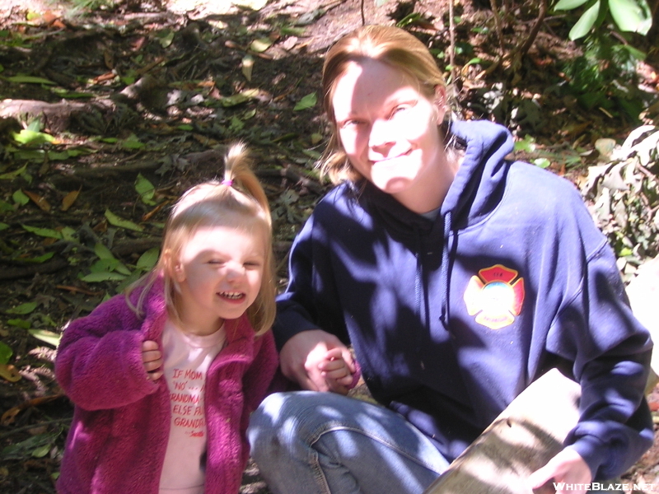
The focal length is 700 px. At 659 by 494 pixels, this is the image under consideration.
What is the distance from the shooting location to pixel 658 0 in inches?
172

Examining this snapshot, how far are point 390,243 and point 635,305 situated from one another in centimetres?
84

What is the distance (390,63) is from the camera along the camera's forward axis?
1966mm

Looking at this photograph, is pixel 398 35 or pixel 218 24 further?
pixel 218 24

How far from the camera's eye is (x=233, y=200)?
189cm

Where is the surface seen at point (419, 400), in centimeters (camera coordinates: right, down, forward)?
(28, 48, 219)

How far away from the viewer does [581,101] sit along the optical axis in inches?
204

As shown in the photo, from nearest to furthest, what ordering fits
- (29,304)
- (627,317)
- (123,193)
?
1. (627,317)
2. (29,304)
3. (123,193)

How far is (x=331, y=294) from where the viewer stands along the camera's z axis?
89.7 inches

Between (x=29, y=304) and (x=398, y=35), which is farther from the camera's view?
(x=29, y=304)

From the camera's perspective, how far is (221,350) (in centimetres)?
193

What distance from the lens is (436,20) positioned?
18.5 feet

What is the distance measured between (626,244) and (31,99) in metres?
3.87

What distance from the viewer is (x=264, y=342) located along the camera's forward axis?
2.05 meters

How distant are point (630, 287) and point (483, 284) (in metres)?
0.73

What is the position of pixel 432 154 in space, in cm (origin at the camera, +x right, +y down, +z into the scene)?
(28, -26, 195)

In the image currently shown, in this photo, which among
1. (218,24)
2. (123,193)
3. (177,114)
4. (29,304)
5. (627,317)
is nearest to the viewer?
(627,317)

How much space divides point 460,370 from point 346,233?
0.54m

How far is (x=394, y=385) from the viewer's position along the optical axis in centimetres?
220

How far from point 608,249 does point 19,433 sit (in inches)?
88.0

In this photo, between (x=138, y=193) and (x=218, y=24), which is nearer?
(x=138, y=193)

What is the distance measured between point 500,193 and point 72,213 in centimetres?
274

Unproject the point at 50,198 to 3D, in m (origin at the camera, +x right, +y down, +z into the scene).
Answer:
(-1.59, -0.27, 3.99)
